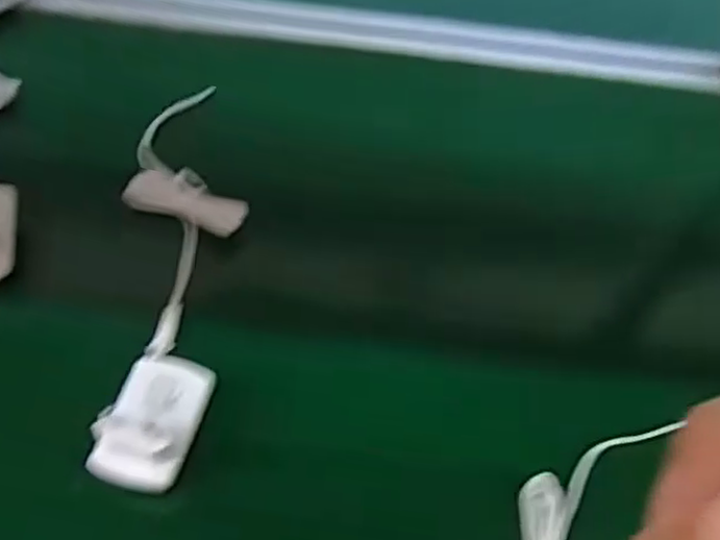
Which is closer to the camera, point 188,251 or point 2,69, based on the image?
point 188,251

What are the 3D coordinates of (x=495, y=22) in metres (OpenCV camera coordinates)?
(0.140, -0.256, 0.738)

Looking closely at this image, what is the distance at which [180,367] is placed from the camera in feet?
1.14

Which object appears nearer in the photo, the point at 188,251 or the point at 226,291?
the point at 188,251

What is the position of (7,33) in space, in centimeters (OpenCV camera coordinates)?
(-26.4, -17.7, 51.8)

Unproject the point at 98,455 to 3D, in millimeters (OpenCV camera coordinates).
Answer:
(-118, 84, 314)

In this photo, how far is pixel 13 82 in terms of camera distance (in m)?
0.48

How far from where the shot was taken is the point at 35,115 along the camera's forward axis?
480 mm

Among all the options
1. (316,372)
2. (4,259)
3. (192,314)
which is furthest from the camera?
(316,372)

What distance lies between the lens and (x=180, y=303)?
1.272ft

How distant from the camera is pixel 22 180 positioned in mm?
443

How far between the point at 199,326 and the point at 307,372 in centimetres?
8.8

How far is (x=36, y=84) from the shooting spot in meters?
0.49

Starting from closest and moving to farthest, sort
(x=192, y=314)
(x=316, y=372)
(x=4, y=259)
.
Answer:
(x=4, y=259), (x=192, y=314), (x=316, y=372)

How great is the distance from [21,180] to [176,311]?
153 mm

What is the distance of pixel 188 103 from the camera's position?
0.49m

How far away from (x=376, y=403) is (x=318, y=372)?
0.05 metres

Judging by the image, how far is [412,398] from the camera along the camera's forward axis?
514mm

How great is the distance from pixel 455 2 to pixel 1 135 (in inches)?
18.56

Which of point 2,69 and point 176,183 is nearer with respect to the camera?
point 176,183

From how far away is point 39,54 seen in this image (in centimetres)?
51.4
